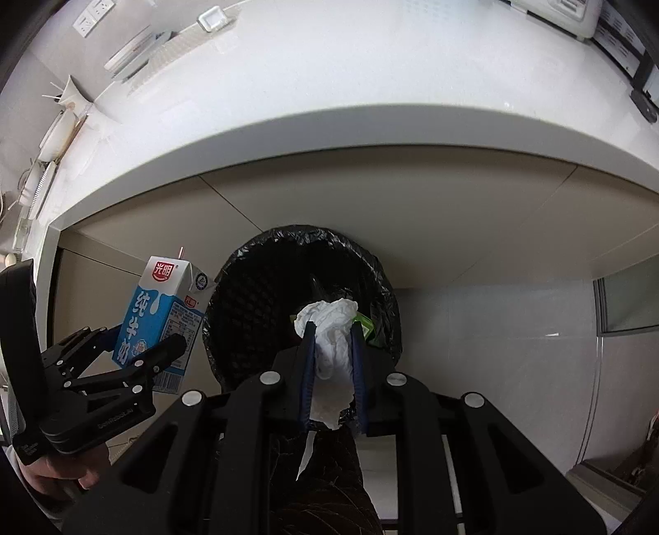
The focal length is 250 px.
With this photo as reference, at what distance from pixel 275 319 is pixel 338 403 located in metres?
0.43

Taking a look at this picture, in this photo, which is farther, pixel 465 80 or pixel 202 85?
pixel 202 85

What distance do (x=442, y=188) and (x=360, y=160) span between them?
94 millimetres

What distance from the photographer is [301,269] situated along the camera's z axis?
43.4cm

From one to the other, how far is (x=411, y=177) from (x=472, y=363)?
2.854ft

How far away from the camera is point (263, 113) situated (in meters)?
0.14

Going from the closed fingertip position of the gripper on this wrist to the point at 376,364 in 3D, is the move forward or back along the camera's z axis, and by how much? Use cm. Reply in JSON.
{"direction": "back", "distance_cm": 3.9}

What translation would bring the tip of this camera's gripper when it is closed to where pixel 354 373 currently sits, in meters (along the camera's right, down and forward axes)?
(0.006, 0.006, -0.033)

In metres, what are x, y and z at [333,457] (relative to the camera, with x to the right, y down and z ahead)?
(-0.004, 0.443, 0.473)

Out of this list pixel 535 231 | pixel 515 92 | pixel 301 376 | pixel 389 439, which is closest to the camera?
pixel 301 376

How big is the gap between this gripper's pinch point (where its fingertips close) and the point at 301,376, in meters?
0.05

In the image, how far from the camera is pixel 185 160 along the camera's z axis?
0.554 ft

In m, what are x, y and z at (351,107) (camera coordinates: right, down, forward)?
(0.009, -0.095, 0.129)

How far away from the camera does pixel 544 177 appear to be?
0.18 m

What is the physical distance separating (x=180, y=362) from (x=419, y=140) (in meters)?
0.24

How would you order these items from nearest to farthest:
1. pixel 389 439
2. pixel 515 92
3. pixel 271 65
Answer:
pixel 515 92, pixel 271 65, pixel 389 439

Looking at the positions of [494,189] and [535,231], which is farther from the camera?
[535,231]

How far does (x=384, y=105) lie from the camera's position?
0.411 feet

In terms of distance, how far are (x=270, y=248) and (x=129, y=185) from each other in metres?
0.22

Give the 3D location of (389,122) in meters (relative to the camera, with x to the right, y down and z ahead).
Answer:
(0.034, -0.092, 0.138)

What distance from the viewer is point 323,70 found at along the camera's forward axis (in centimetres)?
14.3

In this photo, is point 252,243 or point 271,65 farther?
point 252,243

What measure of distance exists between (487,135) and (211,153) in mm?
202

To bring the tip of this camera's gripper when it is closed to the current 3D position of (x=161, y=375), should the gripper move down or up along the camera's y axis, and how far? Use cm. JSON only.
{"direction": "down", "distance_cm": 4.2}

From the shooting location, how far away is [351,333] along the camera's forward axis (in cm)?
11.0

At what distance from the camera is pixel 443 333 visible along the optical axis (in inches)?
34.32

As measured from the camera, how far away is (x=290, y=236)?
34.2cm
